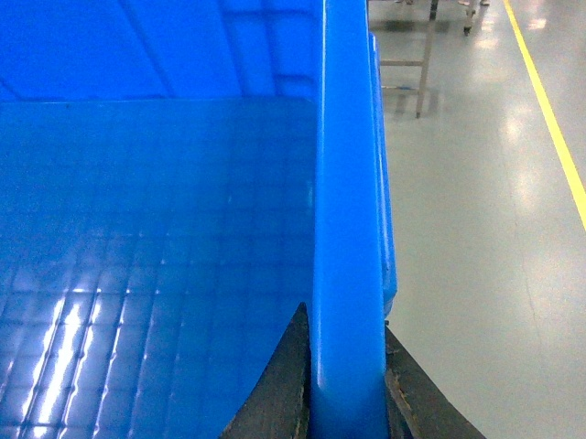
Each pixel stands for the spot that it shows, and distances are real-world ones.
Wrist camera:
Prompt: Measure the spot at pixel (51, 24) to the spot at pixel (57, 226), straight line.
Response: 15.2 cm.

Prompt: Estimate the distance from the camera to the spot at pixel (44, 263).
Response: 26.7 cm.

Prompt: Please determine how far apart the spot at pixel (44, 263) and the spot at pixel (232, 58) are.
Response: 20.7 cm.

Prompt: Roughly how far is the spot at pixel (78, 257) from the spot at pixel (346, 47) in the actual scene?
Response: 24.6 cm.

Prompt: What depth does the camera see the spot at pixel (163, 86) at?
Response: 29.0 cm.

